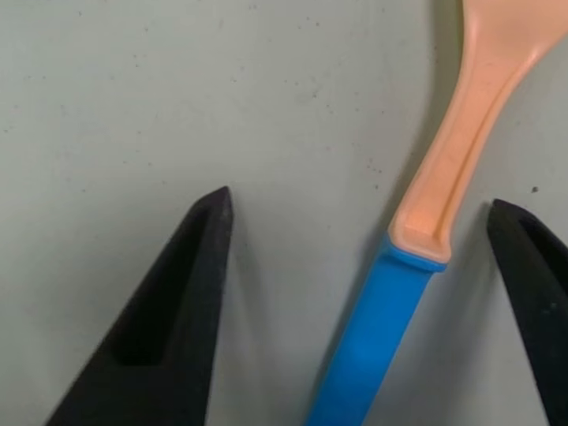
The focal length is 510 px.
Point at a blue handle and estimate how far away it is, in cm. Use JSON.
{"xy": [400, 274], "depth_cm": 12.2}
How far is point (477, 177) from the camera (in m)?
0.128
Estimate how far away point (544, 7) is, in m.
0.106
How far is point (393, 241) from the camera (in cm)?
11.8
